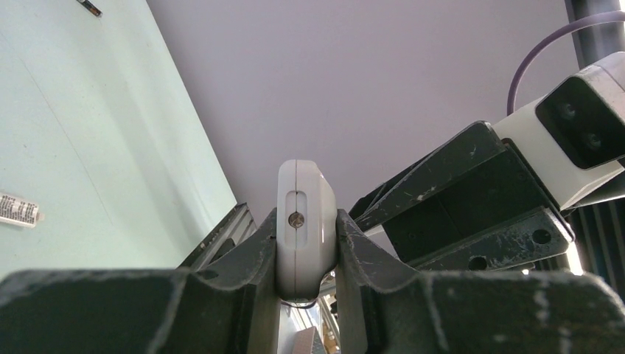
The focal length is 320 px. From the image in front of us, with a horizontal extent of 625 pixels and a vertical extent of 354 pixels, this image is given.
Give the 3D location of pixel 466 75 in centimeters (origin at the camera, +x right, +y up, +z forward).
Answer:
(37.1, 24.9, 77.3)

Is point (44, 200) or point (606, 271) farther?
point (606, 271)

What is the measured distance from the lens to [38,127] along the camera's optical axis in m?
0.306

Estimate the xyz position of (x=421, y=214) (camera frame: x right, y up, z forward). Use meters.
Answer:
(0.066, -0.024, 0.198)

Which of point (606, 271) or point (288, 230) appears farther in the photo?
point (606, 271)

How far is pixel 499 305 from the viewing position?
32 mm

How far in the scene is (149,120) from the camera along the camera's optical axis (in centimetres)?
51.9

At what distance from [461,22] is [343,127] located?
376 mm

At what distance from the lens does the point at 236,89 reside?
0.784 meters

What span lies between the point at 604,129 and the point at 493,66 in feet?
2.425

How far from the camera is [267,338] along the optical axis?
0.281 ft

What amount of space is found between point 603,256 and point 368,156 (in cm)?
268.4

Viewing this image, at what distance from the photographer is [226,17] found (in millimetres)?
757

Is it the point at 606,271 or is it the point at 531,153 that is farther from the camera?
the point at 606,271

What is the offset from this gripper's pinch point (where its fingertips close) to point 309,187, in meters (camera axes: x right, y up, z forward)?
(0.000, 0.016, -0.042)

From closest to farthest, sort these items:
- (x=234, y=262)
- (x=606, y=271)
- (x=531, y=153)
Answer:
(x=234, y=262), (x=531, y=153), (x=606, y=271)

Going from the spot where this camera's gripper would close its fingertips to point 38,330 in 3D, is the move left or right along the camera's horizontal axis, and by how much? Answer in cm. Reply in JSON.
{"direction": "left", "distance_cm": 2.5}

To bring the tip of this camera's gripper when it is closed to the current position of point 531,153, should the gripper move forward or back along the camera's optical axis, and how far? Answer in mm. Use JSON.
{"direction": "forward", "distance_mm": 23}

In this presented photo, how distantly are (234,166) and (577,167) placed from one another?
0.739 metres

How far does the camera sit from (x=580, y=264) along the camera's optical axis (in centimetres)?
267.2

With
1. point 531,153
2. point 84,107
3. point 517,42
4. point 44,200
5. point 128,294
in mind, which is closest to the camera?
point 128,294

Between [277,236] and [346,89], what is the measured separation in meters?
0.722

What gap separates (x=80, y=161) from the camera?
34.2 cm

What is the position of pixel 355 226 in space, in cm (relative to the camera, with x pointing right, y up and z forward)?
(1.6, -1.9, 12.1)

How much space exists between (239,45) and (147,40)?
0.694 ft

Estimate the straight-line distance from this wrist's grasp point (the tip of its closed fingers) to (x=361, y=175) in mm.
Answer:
683

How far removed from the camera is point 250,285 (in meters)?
0.066
